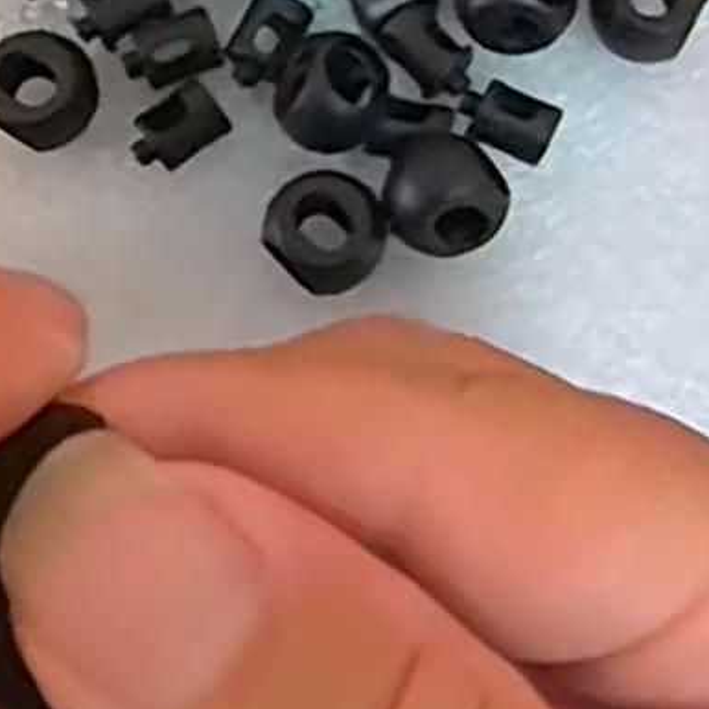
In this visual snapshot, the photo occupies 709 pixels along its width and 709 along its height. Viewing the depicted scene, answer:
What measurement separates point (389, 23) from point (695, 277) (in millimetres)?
60

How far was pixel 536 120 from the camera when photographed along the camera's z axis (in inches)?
7.78

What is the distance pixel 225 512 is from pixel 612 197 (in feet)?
0.410

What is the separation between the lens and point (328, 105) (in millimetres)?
195

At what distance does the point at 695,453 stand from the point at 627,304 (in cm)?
9.9

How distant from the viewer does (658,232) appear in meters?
0.206

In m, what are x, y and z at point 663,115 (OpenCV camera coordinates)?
(0.049, -0.038, 0.209)

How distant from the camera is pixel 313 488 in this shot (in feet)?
0.351

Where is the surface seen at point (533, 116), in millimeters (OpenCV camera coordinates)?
(27, -35, 198)

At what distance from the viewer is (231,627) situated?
94mm

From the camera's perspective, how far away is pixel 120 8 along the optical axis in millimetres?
203

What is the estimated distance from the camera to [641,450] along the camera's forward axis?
0.347 feet

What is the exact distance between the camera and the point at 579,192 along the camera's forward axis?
0.678ft

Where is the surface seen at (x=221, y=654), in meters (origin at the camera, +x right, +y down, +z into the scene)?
(-0.009, 0.020, 0.093)

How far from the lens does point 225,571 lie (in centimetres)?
9.5

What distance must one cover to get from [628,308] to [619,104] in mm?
33
